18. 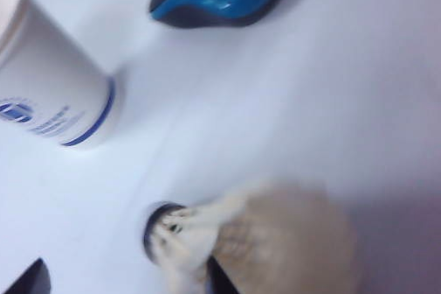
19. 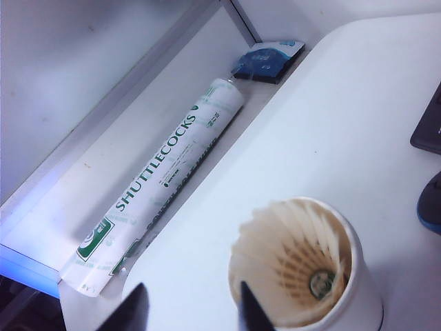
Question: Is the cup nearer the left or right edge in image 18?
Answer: Left.

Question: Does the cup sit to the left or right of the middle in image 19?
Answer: Right.

